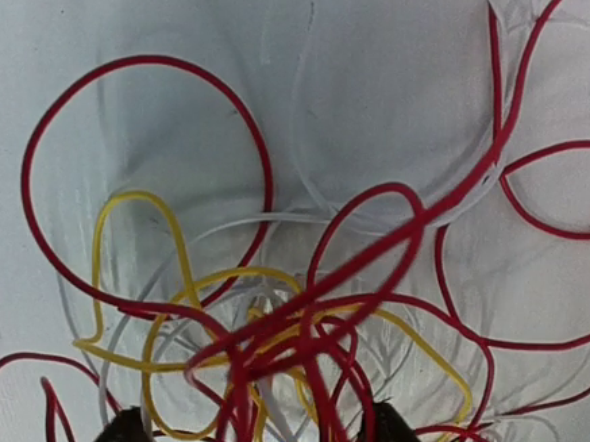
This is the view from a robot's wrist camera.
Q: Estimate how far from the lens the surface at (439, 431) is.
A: 14.1 centimetres
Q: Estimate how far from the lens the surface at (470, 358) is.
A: 13.3 centimetres
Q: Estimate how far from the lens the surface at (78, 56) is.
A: 10.5 centimetres
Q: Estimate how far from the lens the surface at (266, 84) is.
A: 10.7 centimetres
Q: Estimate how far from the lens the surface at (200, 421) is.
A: 14.4 centimetres
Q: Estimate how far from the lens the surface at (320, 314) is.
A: 12.4 centimetres
